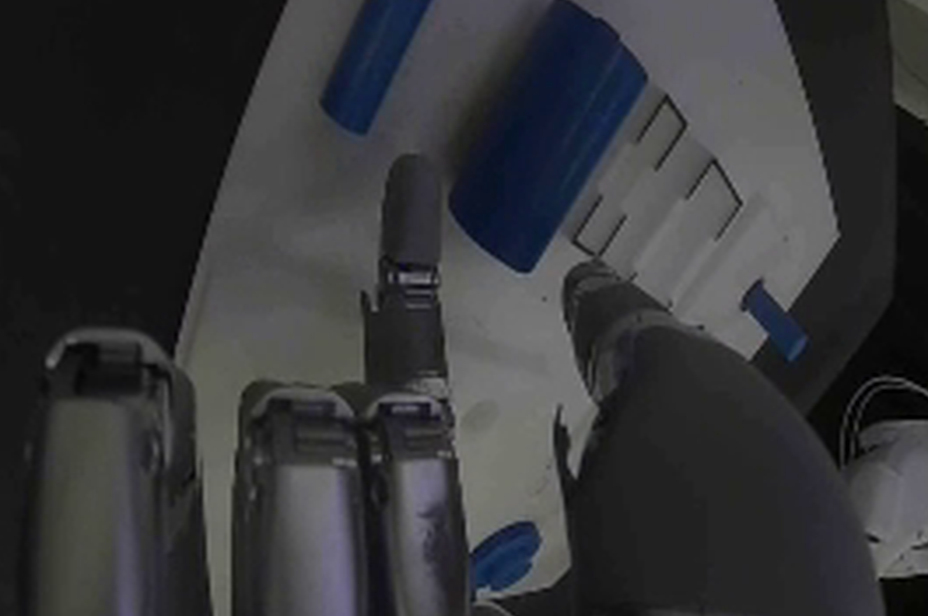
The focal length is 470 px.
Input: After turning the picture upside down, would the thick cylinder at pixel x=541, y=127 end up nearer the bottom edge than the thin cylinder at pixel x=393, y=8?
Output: No
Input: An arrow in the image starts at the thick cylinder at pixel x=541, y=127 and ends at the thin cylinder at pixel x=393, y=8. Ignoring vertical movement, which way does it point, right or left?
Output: Left
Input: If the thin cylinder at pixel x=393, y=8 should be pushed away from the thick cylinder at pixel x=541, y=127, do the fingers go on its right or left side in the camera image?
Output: Right
